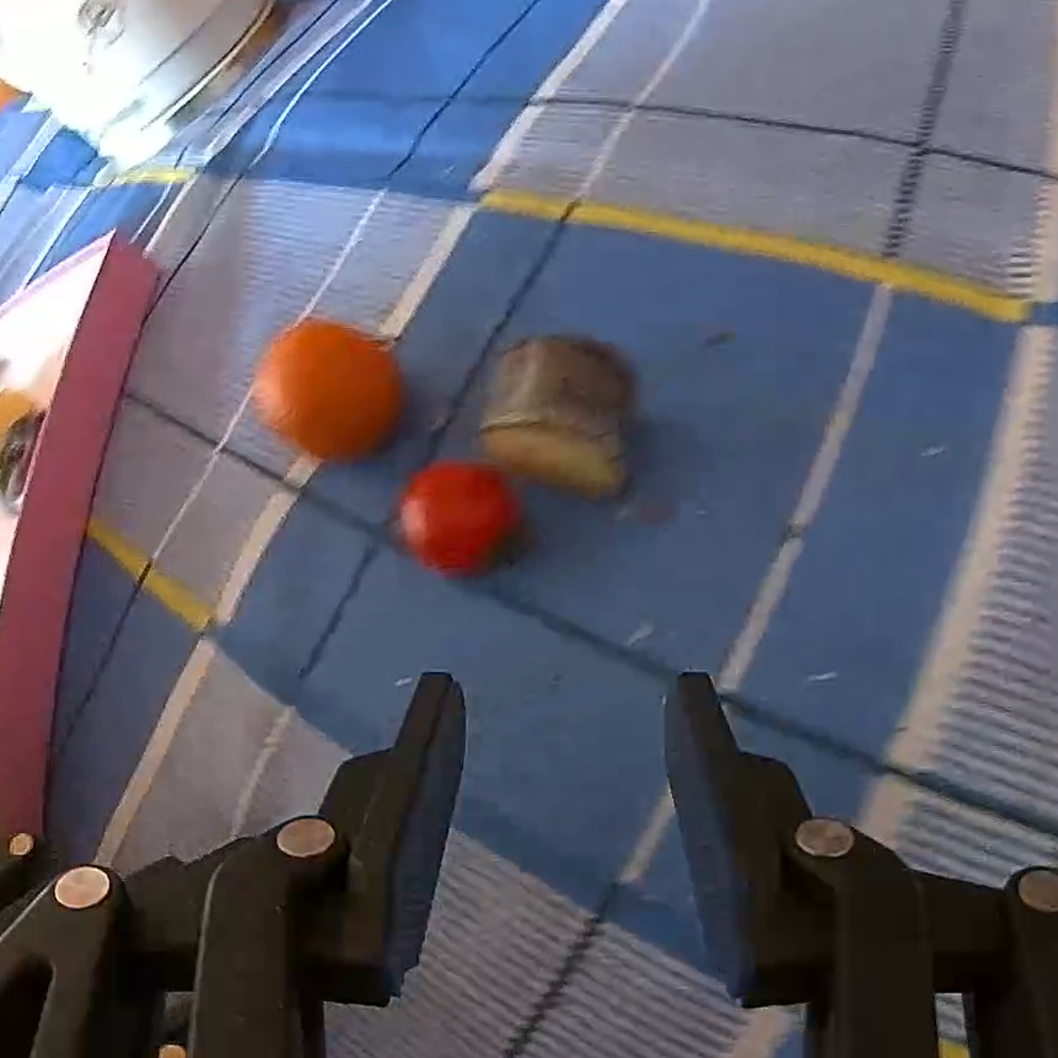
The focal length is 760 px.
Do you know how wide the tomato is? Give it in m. roughly 0.027 m
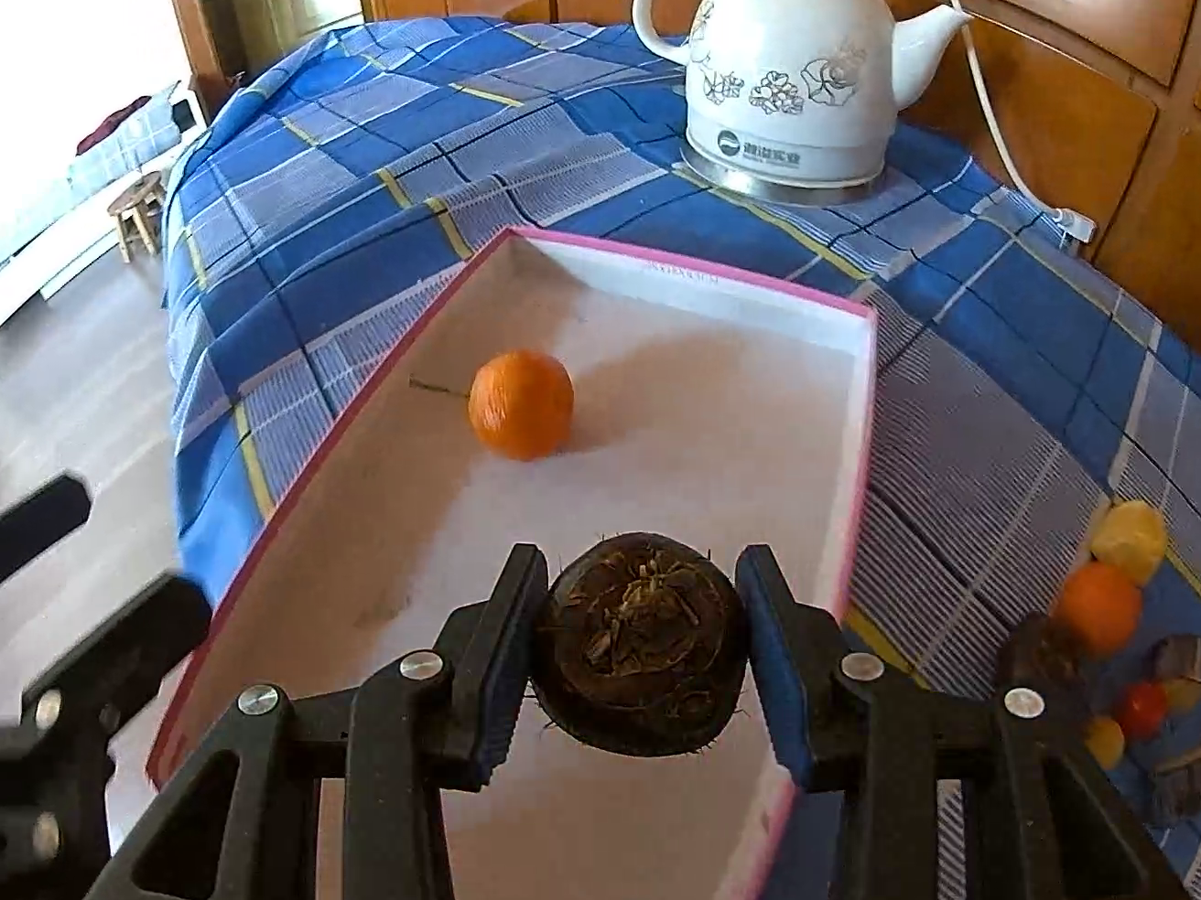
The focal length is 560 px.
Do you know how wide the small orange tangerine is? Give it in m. roughly 0.040 m
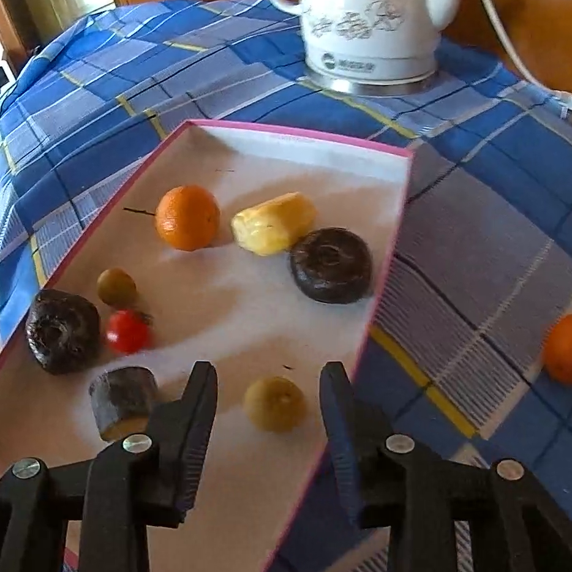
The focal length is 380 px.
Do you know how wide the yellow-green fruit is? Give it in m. roughly 0.028 m
